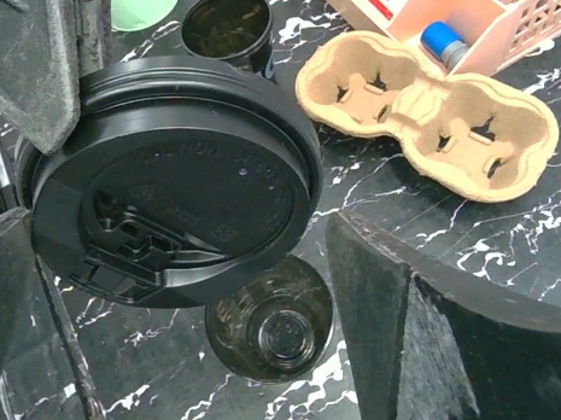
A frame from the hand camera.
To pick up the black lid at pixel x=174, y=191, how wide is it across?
The black lid at pixel x=174, y=191 has a width of 8.1 cm.

